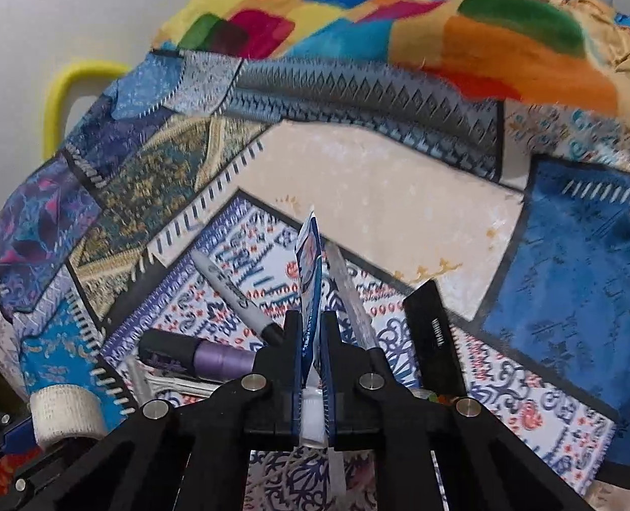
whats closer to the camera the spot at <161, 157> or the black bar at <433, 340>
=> The black bar at <433, 340> sits closer.
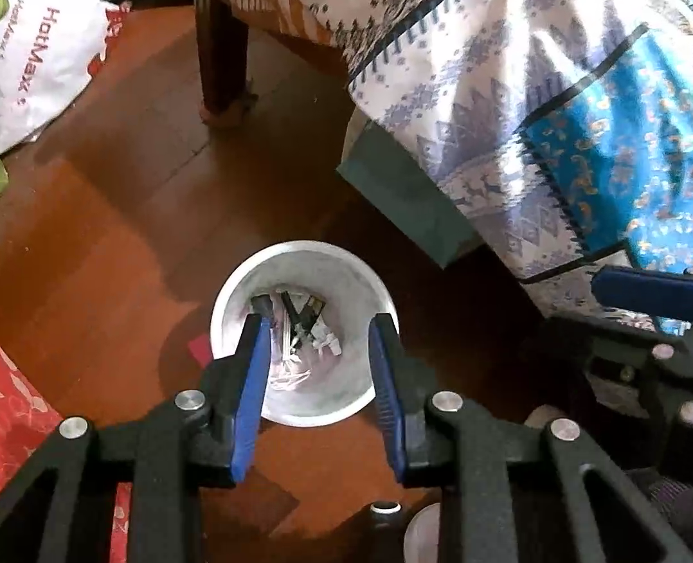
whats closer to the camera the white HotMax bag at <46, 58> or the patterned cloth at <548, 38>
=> The patterned cloth sits closer.
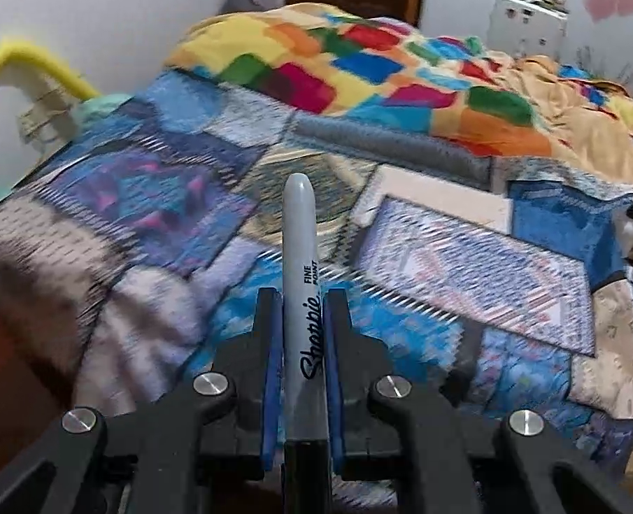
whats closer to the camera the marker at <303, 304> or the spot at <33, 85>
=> The marker at <303, 304> sits closer.
